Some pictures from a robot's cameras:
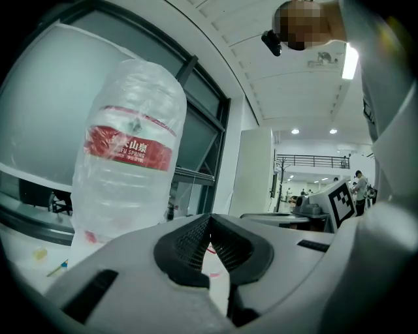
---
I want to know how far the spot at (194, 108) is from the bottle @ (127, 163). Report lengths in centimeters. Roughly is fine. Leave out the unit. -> 111
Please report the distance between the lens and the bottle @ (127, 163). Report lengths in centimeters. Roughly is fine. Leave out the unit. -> 14
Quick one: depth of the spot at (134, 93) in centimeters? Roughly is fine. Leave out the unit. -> 14
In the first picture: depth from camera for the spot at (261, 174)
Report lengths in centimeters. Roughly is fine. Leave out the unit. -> 105
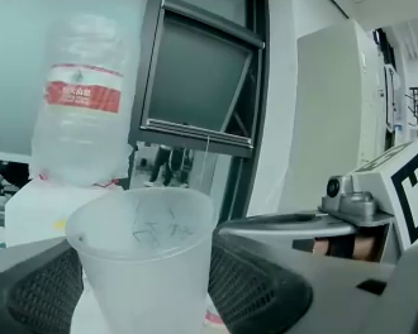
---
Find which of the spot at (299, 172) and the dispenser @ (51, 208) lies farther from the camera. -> spot at (299, 172)
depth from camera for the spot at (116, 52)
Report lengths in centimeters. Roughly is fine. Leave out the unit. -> 36
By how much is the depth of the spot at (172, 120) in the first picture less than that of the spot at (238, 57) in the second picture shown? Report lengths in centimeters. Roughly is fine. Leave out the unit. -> 119
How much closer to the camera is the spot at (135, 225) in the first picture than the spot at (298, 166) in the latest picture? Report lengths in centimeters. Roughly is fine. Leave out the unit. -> 101
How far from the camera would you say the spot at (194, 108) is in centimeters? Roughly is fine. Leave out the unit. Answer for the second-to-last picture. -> 104
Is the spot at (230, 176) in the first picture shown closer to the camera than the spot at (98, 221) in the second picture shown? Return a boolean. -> False
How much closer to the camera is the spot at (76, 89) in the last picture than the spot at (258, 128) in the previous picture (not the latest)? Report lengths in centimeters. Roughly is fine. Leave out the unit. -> 86
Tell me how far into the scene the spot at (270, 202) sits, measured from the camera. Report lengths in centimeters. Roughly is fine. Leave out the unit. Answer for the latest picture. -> 132
